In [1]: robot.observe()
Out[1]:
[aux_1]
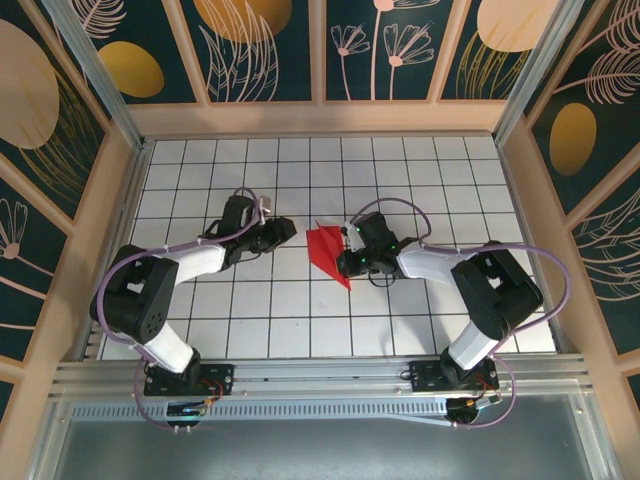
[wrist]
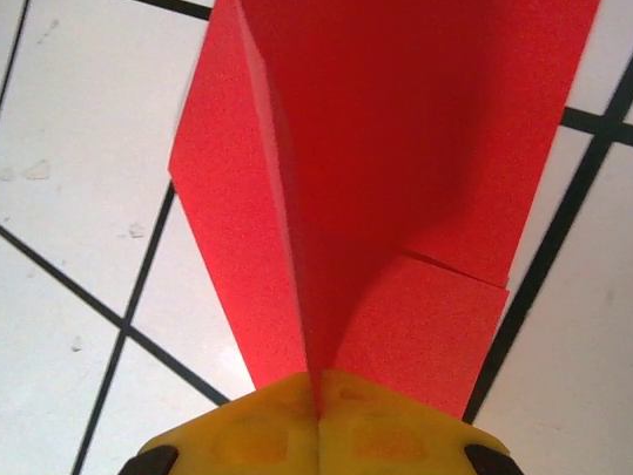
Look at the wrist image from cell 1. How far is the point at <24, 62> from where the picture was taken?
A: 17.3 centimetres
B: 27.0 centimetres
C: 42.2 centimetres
A
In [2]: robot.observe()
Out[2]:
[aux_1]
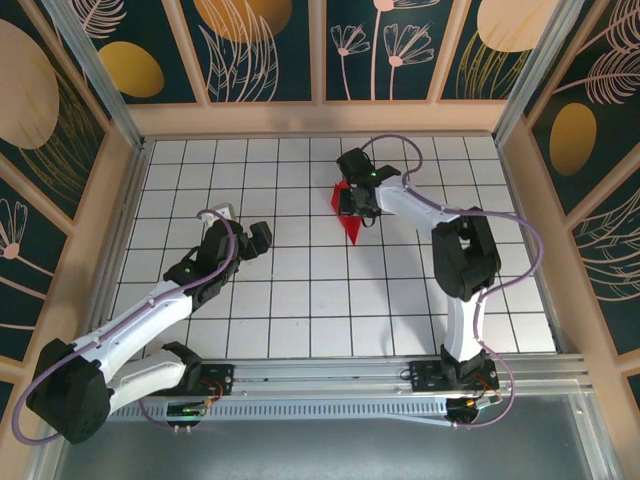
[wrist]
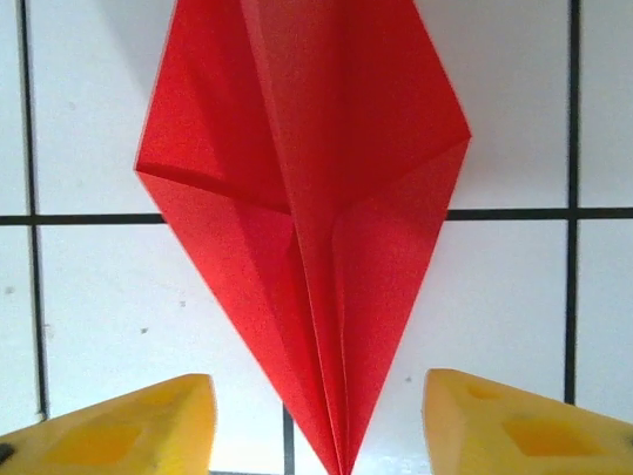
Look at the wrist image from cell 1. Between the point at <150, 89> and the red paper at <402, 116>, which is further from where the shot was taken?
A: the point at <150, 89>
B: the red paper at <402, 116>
A
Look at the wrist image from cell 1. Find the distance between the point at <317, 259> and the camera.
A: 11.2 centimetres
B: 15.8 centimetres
A
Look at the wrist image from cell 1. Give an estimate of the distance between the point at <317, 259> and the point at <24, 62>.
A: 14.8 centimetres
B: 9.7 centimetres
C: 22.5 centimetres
A
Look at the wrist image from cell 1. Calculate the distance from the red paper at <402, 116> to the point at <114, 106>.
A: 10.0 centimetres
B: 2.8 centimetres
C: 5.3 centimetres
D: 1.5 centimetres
A
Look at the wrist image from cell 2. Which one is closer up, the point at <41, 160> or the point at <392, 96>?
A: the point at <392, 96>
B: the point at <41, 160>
A
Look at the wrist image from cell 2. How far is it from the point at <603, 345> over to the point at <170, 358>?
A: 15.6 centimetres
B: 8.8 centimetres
A
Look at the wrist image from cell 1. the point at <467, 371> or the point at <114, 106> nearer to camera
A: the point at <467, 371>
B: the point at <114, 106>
A
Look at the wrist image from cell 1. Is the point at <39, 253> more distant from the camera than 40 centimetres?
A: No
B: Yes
A
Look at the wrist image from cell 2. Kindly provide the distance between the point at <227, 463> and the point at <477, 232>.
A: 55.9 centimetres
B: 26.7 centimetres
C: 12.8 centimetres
C
